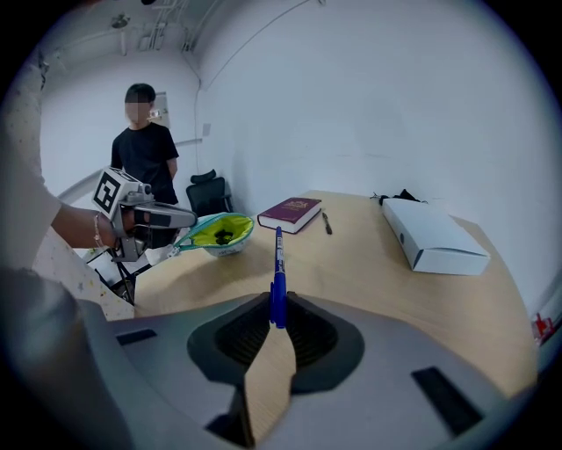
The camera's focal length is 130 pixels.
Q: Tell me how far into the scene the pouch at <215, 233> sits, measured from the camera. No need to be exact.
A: The distance from the camera to the pouch at <215, 233> is 24 centimeters.
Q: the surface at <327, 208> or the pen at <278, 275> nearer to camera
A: Of the surface at <327, 208> and the pen at <278, 275>, the one in front from the camera's view is the pen at <278, 275>.
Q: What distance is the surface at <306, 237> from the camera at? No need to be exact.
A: Seen from the camera, the surface at <306, 237> lies at a depth of 38 centimeters.
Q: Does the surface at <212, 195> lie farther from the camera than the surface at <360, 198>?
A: Yes
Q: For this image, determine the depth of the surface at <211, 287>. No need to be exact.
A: The surface at <211, 287> lies at roughly 26 centimeters from the camera.
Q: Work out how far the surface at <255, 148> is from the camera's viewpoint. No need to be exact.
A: Seen from the camera, the surface at <255, 148> lies at a depth of 103 centimeters.
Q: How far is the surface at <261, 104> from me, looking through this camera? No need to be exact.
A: From the viewpoint of this photo, the surface at <261, 104> is 78 centimeters away.
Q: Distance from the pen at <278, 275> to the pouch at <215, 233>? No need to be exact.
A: Taking depth into account, the pouch at <215, 233> and the pen at <278, 275> are 17 centimeters apart.
